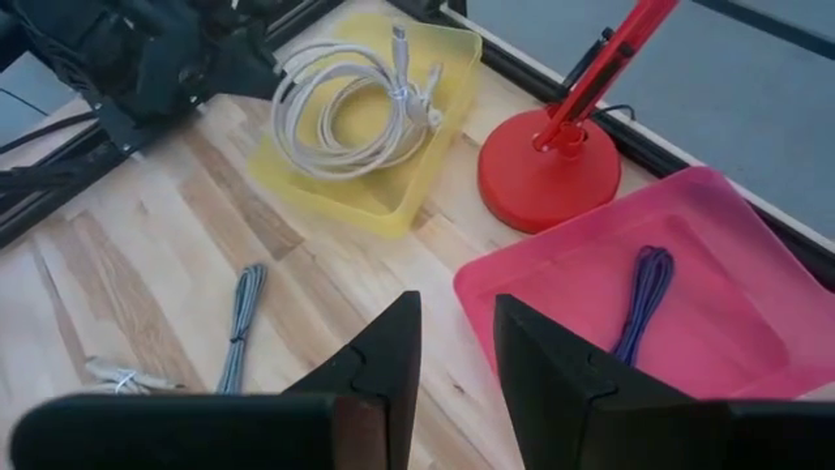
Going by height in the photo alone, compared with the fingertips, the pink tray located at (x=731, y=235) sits higher.
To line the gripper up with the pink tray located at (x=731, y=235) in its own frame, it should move 27.3 cm to the right and 7.8 cm down.
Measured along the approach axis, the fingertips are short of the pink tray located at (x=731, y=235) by 26.6 cm.
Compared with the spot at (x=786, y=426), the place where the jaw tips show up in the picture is higher.
